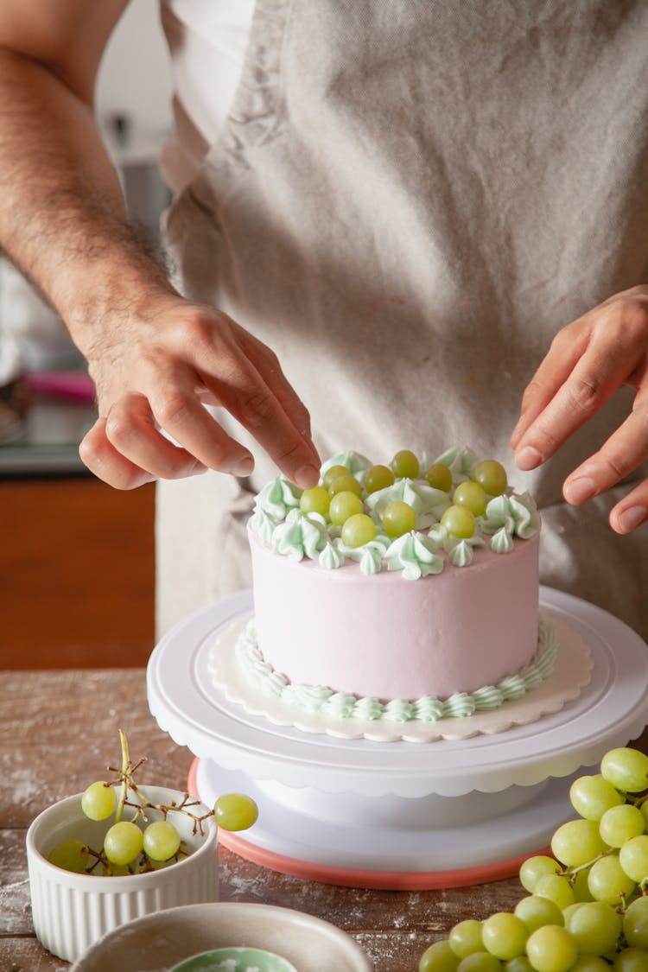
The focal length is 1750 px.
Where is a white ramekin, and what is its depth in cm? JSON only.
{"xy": [117, 895], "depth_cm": 79.9}
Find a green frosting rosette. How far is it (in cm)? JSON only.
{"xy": [412, 497], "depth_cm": 96.4}
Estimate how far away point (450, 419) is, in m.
1.120
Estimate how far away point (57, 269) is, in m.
1.042
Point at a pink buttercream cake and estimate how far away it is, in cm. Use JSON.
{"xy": [391, 596], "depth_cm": 92.2}
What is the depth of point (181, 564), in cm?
130.1
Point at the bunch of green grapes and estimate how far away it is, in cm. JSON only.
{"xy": [137, 830], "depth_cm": 81.4}
